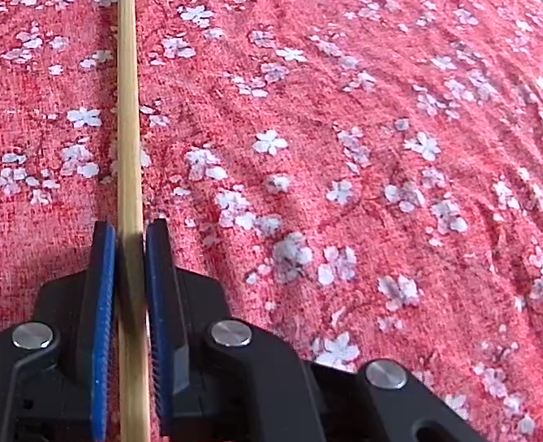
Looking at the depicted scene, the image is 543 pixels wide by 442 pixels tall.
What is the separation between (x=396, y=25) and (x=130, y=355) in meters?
0.17

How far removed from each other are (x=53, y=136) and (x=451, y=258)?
0.13m

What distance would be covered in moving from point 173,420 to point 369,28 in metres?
0.17

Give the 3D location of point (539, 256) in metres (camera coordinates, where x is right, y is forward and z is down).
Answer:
(0.094, 0.156, 0.017)

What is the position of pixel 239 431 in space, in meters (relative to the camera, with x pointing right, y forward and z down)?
(-0.003, 0.075, 0.034)

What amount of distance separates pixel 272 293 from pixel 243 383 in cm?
5.8

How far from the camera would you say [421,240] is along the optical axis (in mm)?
151

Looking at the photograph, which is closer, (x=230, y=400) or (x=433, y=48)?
(x=230, y=400)

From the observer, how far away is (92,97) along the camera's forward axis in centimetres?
15.2

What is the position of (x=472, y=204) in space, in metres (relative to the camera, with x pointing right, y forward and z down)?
(0.069, 0.161, -0.002)

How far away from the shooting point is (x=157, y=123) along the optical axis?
0.15 meters

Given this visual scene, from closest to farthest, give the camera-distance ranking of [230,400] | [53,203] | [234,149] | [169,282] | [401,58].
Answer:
[230,400] < [169,282] < [53,203] < [234,149] < [401,58]

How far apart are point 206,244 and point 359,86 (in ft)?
0.28

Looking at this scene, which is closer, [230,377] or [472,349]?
[230,377]

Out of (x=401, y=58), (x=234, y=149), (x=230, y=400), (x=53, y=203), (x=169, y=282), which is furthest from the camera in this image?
(x=401, y=58)

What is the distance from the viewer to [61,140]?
0.463ft

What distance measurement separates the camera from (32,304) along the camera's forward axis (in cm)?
11.7

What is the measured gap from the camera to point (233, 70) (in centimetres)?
17.0

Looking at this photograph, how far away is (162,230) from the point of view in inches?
4.53

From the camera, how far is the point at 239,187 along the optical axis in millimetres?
147

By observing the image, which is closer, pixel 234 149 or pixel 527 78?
pixel 234 149

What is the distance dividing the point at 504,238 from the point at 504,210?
0.01 m

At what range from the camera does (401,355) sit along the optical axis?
0.13 m
